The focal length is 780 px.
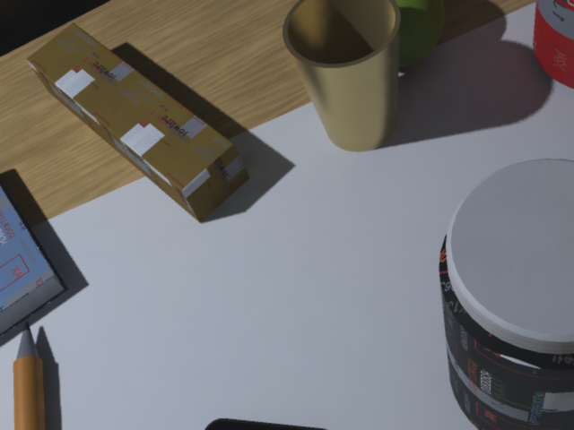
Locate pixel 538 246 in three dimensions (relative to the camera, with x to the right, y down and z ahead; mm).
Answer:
(94, 12, 293)

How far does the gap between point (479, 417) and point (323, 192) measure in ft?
0.587

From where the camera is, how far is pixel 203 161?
0.480 m

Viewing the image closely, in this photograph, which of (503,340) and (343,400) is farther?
(343,400)

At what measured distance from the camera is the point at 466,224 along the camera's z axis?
12.00 inches

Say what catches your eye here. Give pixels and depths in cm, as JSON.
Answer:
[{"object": "cup", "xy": [353, 86], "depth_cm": 44.3}, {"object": "box", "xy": [141, 121], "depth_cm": 50.9}]

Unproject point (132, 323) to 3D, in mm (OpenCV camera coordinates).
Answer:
(-94, 66, 474)

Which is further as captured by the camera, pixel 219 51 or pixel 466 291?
pixel 219 51

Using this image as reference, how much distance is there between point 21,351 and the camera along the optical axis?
46.3 centimetres

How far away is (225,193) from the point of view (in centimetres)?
50.4

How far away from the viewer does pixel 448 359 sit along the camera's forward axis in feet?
1.233

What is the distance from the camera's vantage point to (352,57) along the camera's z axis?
1.648 feet

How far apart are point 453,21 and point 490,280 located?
0.309 metres

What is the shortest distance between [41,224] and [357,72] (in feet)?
0.797

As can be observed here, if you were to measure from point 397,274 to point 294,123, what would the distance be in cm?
13.7

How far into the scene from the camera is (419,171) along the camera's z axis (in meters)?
0.490

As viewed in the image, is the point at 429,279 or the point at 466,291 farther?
the point at 429,279

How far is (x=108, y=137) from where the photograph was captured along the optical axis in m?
0.534
